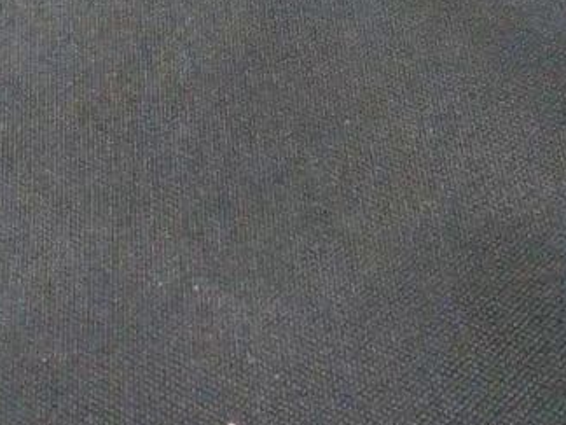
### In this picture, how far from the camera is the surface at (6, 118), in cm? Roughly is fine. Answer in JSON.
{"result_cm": 17}

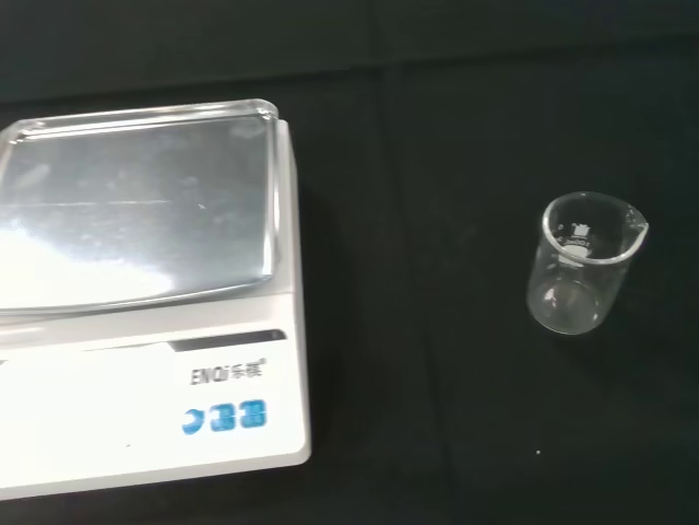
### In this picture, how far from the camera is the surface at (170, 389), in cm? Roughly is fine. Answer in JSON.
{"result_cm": 36}

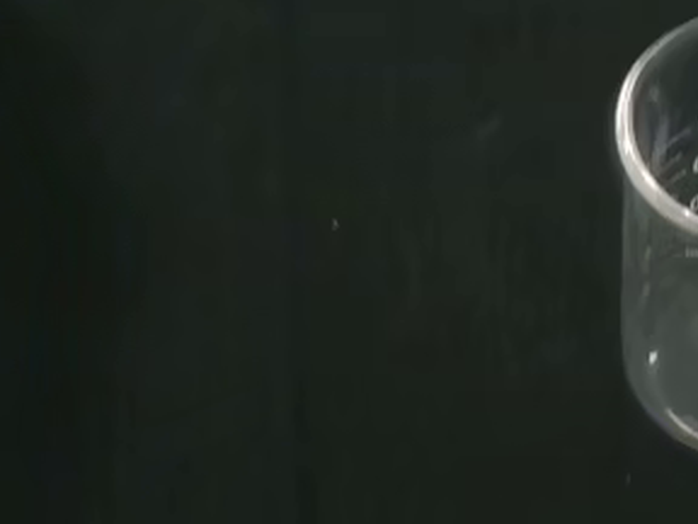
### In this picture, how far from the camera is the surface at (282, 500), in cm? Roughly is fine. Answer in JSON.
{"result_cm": 29}

